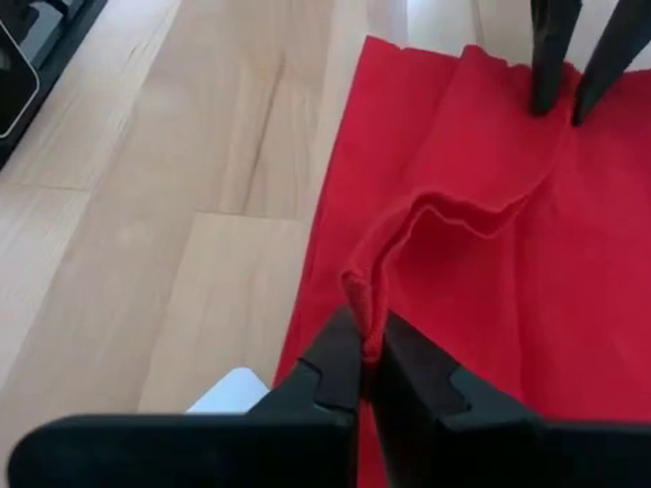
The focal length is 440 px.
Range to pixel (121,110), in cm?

Maybe 21.9 centimeters.

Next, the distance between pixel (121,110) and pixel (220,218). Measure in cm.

Just about 8.6 centimeters.

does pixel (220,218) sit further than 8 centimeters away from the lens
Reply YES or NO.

YES

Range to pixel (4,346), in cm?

Roughly 15.4 centimeters from the viewpoint.

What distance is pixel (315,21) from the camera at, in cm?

The depth is 26.7 centimeters.

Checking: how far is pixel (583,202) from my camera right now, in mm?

Roughly 195 millimeters.

